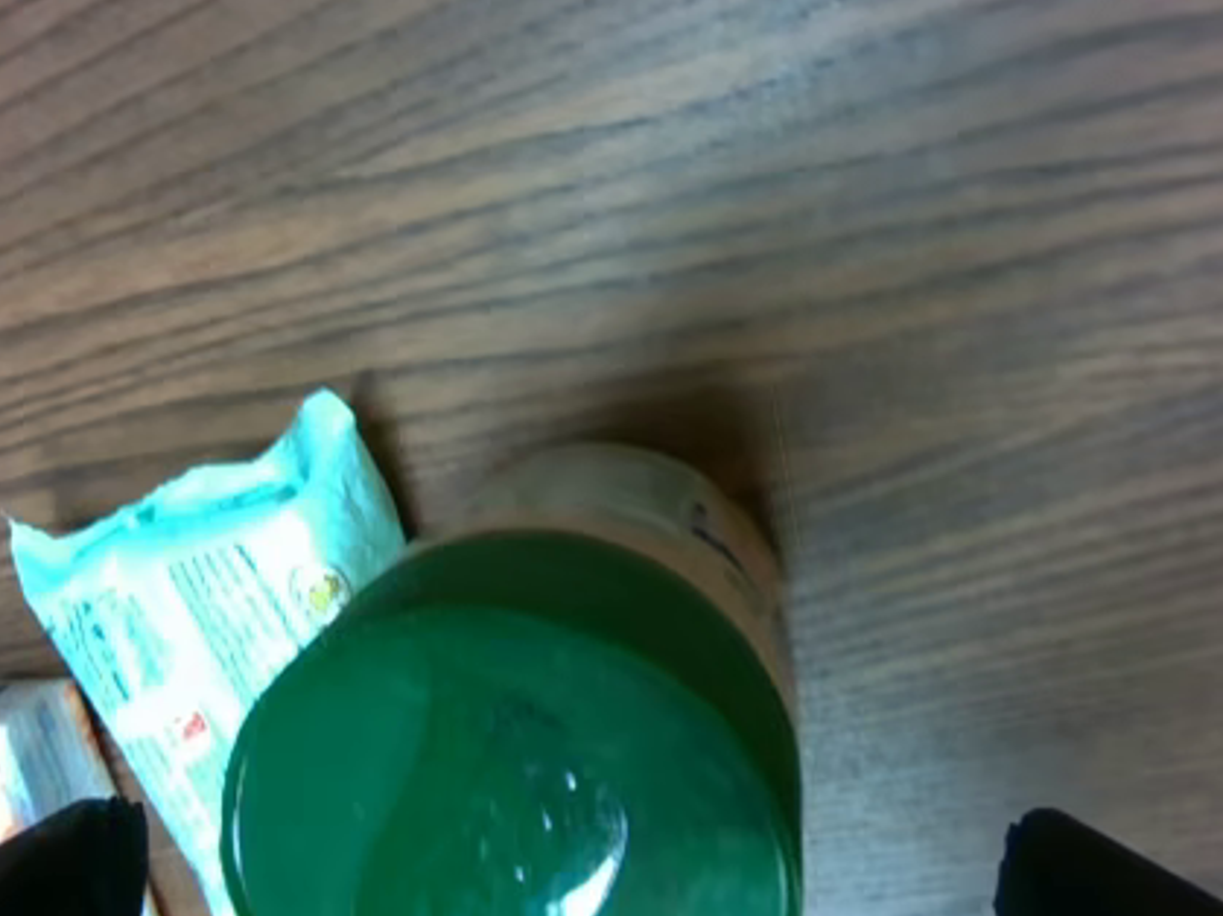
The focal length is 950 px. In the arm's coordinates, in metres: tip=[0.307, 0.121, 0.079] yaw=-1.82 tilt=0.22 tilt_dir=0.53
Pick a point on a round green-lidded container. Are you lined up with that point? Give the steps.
Round green-lidded container: pixel (515, 859)
Where the gripper would land: (581, 826)
Gap right in the image ≈ -0.007 m
Gap up in the image ≈ -0.005 m
Image right, in the arm's axes = (cos(yaw), sin(yaw)) = (cos(-1.82), sin(-1.82)) = (-0.247, -0.969)
Image up, in the arm's axes = (-sin(yaw), cos(yaw)) = (0.969, -0.247)
Move = gap right * image right + gap up * image up = -0.007 * (-0.247, -0.969) + (-0.005) * (0.969, -0.247) = (-0.003, 0.008) m
Goal = tip + move = (0.307, 0.121) + (-0.003, 0.008) = (0.304, 0.129) m
Length of the move = sqrt((-0.003)^2 + 0.008^2) = 0.009 m
Lined up (within 0.02 m)? 0.009 < 0.02, so yes
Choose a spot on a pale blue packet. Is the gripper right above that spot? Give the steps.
Pale blue packet: pixel (185, 593)
Where the gripper would land: (581, 826)
Gap right in the image ≈ -0.081 m
Gap up in the image ≈ -0.001 m
Image right, in the arm's axes = (cos(yaw), sin(yaw)) = (cos(-1.82), sin(-1.82)) = (-0.247, -0.969)
Image up, in the arm's axes = (-sin(yaw), cos(yaw)) = (0.969, -0.247)
Move = gap right * image right + gap up * image up = -0.081 * (-0.247, -0.969) + (-0.001) * (0.969, -0.247) = (0.019, 0.079) m
Goal = tip + move = (0.307, 0.121) + (0.019, 0.079) = (0.326, 0.200) m
Length of the move = sqrt(0.019^2 + 0.079^2) = 0.081 m
Lined up (within 0.02 m)? 0.081 >= 0.02, so no
